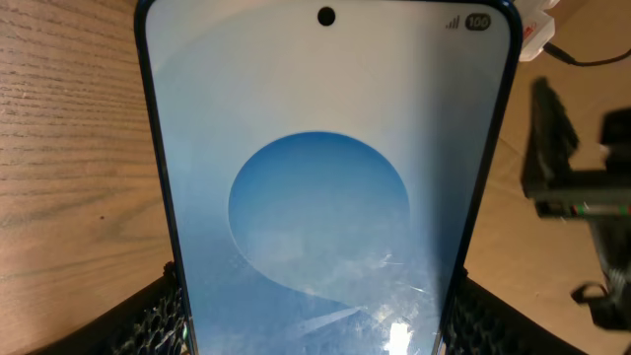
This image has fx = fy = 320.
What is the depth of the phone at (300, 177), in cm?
7.2
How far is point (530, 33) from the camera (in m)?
0.359
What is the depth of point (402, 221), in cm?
7.6
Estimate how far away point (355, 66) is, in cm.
6.4
